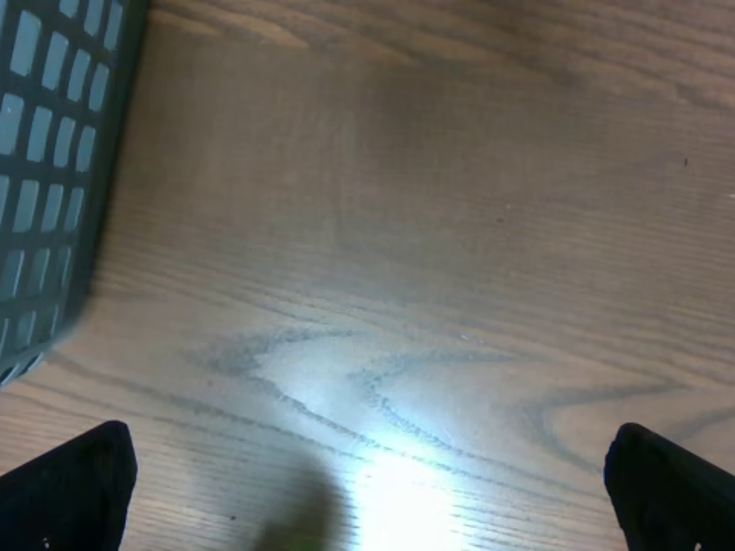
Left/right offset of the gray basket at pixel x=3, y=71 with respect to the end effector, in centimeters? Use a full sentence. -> The lateral offset of the gray basket at pixel x=3, y=71 from the gripper fingertips is 15 cm left.
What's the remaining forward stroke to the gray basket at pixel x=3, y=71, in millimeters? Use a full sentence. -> The gripper's remaining advance to be level with the gray basket at pixel x=3, y=71 is 156 mm.
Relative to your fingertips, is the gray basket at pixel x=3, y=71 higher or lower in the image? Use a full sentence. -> The gray basket at pixel x=3, y=71 is higher in the image.
